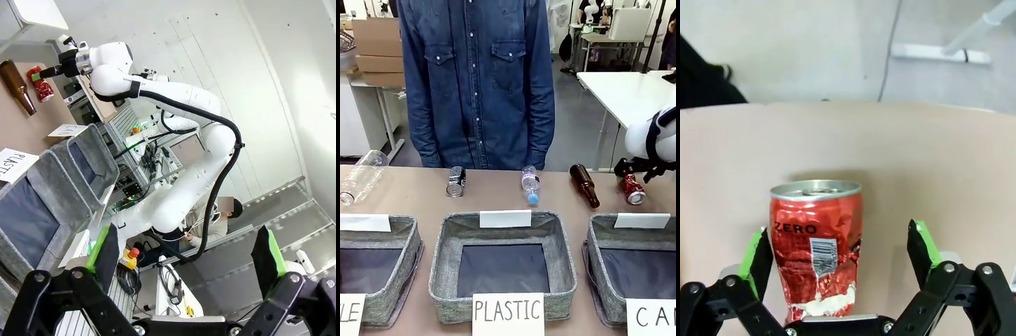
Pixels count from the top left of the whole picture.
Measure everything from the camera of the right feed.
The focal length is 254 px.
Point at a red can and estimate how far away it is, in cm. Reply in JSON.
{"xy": [815, 260], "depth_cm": 12.6}
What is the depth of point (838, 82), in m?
1.078
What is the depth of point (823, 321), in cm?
7.8
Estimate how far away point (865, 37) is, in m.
1.048
